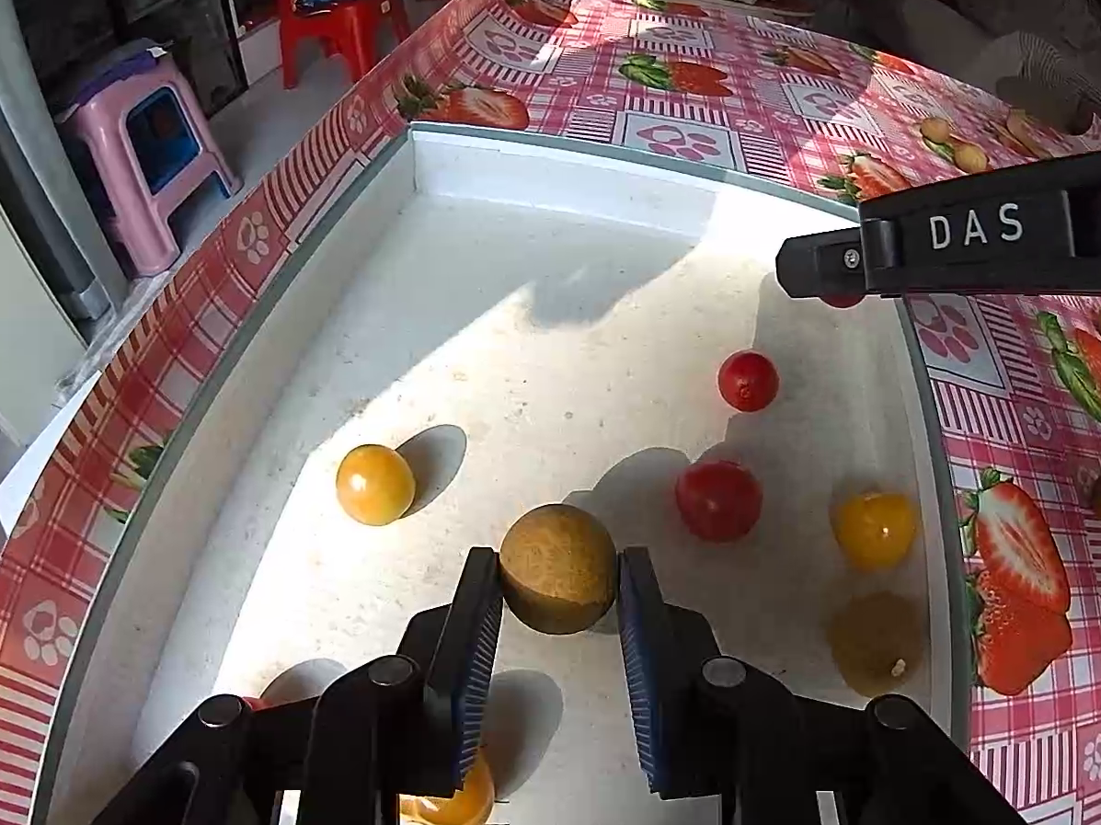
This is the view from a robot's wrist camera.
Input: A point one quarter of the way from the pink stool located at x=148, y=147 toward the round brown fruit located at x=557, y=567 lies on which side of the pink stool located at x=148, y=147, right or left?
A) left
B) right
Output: B) right
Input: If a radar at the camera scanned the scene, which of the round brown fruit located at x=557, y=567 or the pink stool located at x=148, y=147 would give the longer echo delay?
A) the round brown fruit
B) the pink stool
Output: B) the pink stool
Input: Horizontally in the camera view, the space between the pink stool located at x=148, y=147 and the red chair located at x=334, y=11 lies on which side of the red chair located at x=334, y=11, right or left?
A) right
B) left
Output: B) left
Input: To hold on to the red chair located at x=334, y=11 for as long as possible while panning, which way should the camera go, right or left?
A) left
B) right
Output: A) left
